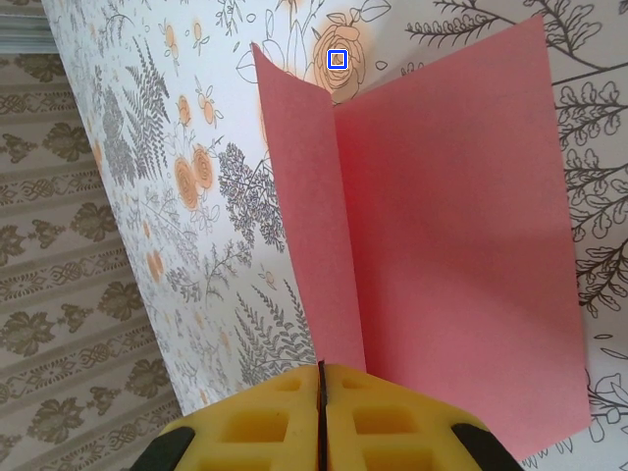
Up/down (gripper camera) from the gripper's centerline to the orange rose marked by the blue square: up
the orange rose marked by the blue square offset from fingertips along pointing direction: 76 millimeters
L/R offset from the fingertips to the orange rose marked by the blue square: right: 7 millimeters
